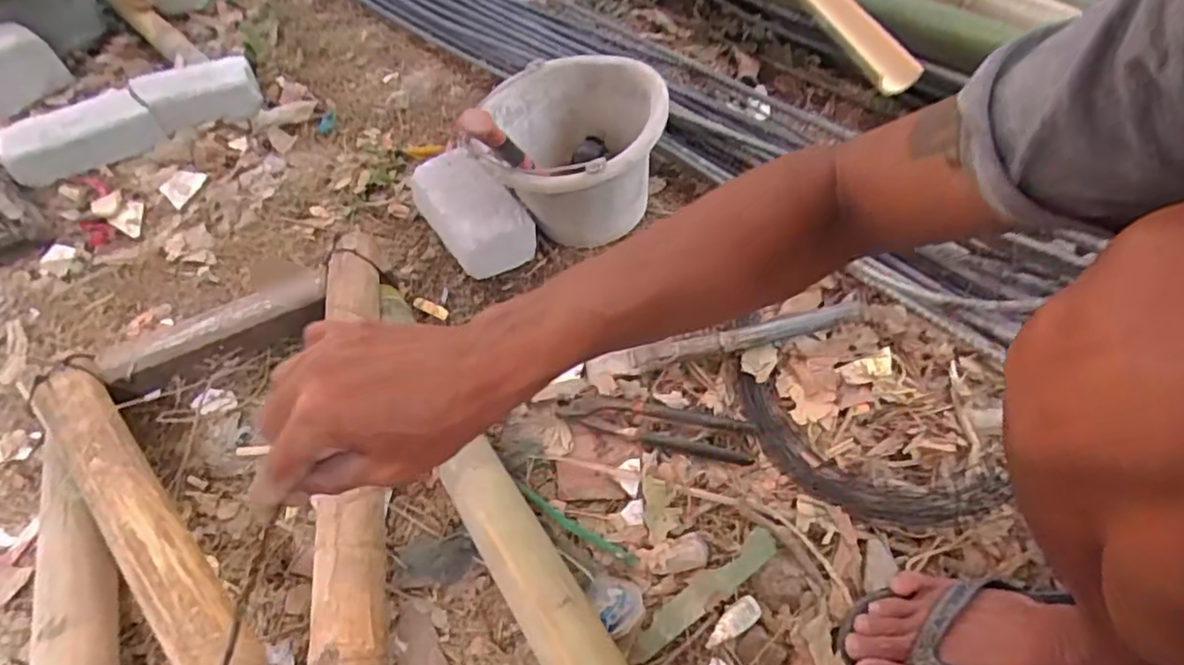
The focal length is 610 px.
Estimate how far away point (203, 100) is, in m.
1.05
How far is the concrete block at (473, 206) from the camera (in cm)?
86.6
